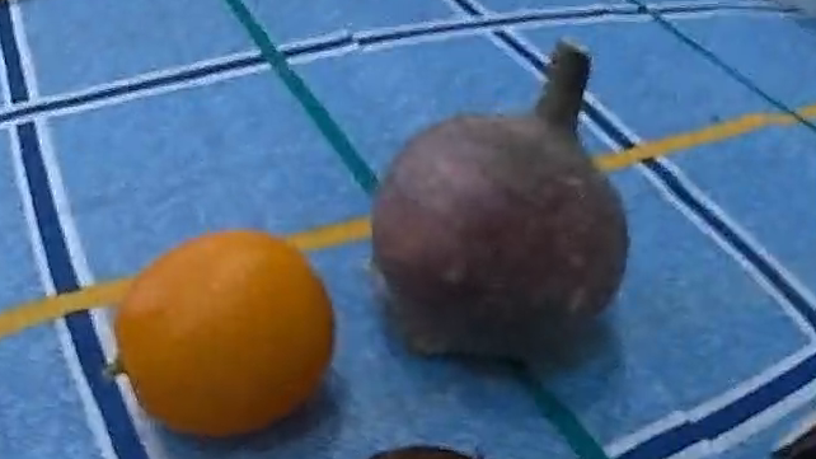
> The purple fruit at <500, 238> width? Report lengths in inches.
1.8 inches
